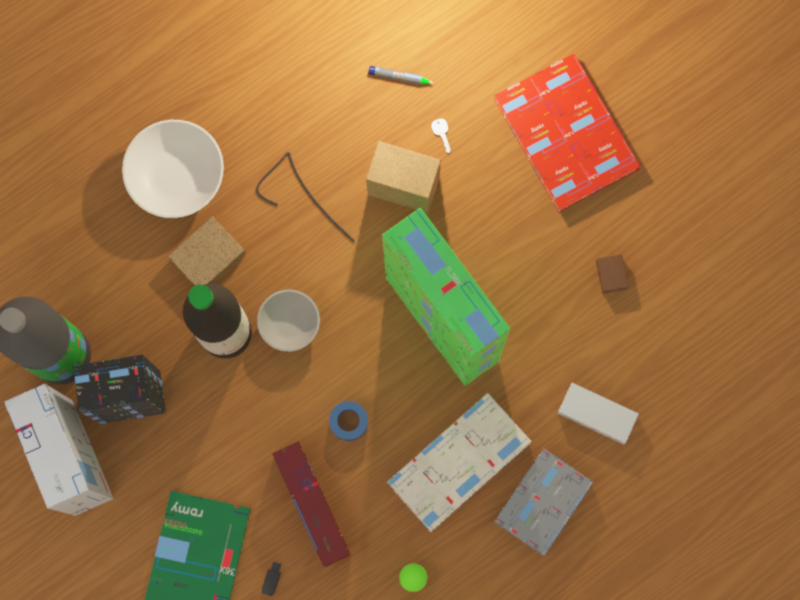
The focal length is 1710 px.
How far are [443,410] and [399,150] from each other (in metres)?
0.379

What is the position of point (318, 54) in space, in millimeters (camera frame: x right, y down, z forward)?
(-122, -368, 2561)

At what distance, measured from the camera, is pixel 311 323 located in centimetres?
247.8

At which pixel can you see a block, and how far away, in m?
(612, 273), 2.478 m

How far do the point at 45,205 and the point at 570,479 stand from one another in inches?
34.11

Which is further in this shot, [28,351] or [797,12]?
[797,12]

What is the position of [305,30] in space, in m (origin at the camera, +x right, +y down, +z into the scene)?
(-0.142, -0.405, 2.568)

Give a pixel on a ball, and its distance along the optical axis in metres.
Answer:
[413, 577], 2.384 metres

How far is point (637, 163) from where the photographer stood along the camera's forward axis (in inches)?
98.68

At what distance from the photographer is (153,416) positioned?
246.7cm

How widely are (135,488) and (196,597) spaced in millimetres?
180

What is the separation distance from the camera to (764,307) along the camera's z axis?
2.487 meters

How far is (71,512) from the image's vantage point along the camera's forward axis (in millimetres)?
2393

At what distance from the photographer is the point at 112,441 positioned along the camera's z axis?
96.90 inches

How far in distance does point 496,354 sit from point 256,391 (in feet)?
1.192

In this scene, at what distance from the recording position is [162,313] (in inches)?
98.17

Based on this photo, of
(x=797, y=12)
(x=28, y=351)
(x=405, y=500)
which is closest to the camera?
(x=28, y=351)

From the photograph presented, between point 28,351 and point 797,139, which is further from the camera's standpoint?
point 797,139

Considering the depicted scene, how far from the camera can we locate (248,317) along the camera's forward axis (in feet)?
8.174
